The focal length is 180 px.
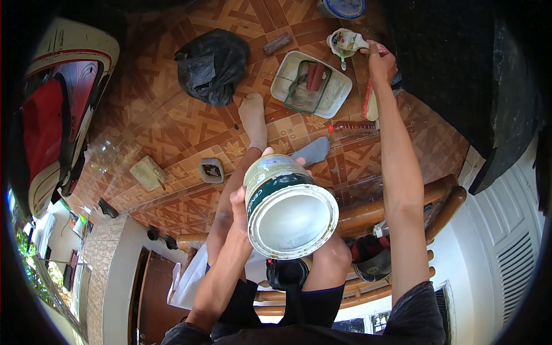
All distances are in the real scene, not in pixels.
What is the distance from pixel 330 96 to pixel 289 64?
0.666 ft

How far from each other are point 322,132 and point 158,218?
1.36m

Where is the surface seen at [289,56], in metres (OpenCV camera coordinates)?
(0.034, -0.399, 0.523)

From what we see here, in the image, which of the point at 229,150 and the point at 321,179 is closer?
the point at 229,150

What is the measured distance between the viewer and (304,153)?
0.74 metres

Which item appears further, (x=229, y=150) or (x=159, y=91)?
(x=229, y=150)

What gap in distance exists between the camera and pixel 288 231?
27.0 centimetres

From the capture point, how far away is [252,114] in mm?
638

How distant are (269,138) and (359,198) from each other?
2.331 feet

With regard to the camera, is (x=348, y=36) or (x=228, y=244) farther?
(x=348, y=36)

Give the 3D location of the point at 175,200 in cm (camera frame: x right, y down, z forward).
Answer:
(-68.1, 19.2, 100.0)

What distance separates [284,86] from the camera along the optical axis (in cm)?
60.5

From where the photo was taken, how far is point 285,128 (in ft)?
2.42

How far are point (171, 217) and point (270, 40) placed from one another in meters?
1.31

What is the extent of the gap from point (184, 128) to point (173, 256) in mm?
1445

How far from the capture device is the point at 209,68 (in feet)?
1.22

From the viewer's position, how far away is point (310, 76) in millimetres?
546

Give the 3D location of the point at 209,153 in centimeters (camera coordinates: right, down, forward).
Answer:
(-34.4, -8.6, 80.8)

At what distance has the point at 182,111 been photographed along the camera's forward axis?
2.111 ft

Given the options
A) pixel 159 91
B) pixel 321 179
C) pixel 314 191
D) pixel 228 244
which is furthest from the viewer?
pixel 321 179

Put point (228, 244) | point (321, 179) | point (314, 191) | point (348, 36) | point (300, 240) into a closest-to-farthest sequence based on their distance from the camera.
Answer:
point (314, 191) < point (300, 240) < point (228, 244) < point (348, 36) < point (321, 179)

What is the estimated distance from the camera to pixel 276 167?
0.23m

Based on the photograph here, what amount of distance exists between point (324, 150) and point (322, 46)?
1.442 ft
